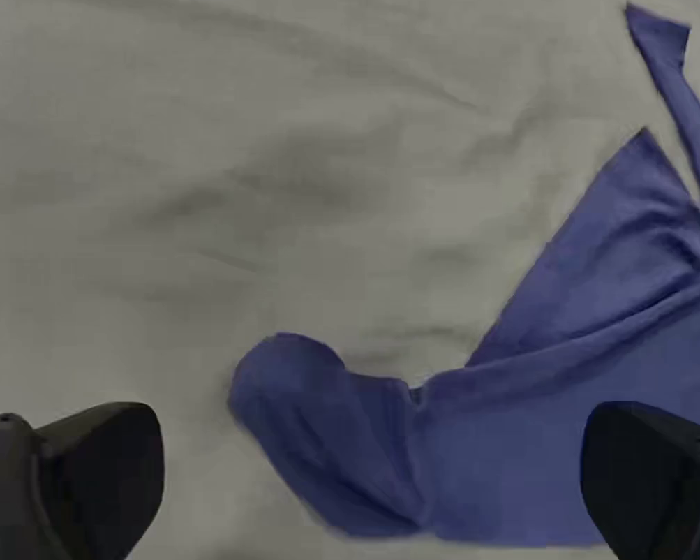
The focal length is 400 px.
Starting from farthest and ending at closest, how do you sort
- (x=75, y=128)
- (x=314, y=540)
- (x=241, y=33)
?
(x=241, y=33), (x=75, y=128), (x=314, y=540)

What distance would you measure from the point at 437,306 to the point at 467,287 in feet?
0.062

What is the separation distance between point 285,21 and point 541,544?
32.1 centimetres

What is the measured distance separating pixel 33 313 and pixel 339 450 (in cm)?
13.5

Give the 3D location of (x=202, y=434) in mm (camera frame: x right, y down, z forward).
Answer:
(-54, 59, 137)

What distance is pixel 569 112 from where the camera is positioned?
248mm

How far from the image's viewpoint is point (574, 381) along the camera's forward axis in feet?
0.564

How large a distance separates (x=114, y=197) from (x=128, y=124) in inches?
1.69

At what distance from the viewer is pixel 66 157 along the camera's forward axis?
0.513 feet

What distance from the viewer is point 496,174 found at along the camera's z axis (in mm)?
208

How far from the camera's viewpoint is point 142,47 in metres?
0.187

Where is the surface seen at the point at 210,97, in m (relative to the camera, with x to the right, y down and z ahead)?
(-0.075, -0.093, 0.185)

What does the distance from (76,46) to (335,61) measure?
0.167m

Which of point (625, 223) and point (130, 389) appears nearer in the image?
point (130, 389)

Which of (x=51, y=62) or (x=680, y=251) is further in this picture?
(x=680, y=251)

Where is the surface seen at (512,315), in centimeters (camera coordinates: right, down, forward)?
(7.7, 1.9, 17.9)

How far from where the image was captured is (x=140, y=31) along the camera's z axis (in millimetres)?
190

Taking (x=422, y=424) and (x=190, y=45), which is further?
(x=190, y=45)

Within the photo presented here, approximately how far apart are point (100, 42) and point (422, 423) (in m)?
0.271

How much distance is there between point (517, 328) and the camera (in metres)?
0.178

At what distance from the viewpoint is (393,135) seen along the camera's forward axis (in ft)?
0.661

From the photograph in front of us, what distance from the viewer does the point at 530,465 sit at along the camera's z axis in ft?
0.501

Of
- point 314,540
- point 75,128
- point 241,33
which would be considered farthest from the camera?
point 241,33
